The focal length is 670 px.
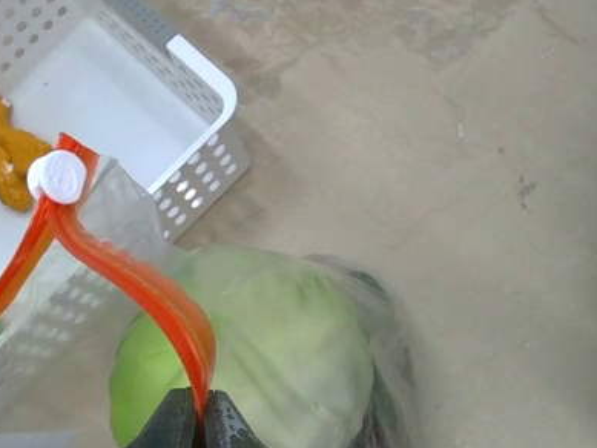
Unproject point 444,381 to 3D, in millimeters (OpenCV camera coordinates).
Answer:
(81, 89, 387)

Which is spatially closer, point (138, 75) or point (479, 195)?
point (479, 195)

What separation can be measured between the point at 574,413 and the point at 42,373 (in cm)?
31.7

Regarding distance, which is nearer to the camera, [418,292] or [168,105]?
[418,292]

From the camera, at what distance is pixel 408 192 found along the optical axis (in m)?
0.425

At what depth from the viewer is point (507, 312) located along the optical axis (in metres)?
0.394

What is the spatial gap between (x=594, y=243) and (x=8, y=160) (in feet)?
1.244

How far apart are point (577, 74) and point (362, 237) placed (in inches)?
6.47

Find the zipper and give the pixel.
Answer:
(138, 284)

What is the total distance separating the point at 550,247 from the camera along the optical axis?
1.319 ft

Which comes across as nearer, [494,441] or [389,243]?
[494,441]

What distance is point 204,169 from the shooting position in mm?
384

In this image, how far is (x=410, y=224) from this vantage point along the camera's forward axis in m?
0.418

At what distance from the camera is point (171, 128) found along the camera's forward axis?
46.1cm

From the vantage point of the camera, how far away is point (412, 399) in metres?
0.381

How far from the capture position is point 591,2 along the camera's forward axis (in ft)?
1.464

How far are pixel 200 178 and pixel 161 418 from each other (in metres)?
0.285

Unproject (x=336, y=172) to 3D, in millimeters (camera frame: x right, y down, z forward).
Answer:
(23, -33, 436)
